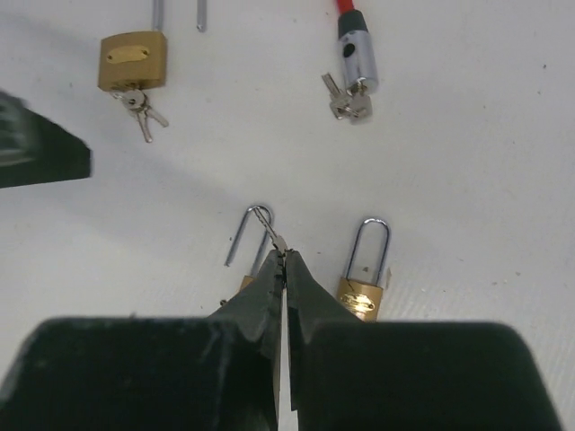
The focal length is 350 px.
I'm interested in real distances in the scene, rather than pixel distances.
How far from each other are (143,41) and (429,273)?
292 millimetres

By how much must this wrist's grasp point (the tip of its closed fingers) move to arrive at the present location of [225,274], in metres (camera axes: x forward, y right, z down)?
(0.114, -0.047, 0.025)

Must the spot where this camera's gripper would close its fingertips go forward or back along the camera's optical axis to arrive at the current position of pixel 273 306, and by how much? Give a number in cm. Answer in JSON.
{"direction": "back", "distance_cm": 6.1}

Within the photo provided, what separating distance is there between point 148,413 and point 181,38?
334 millimetres

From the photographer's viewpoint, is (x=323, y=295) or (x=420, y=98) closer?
(x=323, y=295)

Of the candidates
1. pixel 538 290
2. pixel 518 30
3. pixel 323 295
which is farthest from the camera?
pixel 518 30

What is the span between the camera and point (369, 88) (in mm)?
260

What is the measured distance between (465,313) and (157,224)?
23.6 centimetres

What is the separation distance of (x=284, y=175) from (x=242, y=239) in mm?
58

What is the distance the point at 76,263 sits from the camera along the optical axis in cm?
28.4

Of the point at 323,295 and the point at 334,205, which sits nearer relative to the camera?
the point at 323,295

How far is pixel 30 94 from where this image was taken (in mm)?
318

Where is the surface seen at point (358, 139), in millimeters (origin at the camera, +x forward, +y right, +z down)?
(264, 53, -59)

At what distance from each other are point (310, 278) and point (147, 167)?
224 millimetres

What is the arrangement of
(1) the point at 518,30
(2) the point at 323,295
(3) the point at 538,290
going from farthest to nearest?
(1) the point at 518,30 > (3) the point at 538,290 > (2) the point at 323,295

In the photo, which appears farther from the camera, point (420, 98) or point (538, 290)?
point (420, 98)

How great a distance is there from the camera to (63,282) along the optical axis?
283 mm

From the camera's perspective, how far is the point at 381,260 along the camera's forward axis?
24.8cm

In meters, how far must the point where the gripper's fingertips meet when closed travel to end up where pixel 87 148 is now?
0.094

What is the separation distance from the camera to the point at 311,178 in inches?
10.43

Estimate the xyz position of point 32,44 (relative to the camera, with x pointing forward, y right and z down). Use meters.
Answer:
(0.327, -0.241, -0.164)

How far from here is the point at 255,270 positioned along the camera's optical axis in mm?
260

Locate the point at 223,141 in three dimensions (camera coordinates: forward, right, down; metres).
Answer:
(0.281, -0.053, -0.062)

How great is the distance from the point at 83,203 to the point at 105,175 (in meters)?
0.030

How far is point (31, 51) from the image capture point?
0.325 meters

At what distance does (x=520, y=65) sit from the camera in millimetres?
254

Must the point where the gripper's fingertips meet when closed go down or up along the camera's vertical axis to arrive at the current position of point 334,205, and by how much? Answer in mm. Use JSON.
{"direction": "up", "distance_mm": 27}
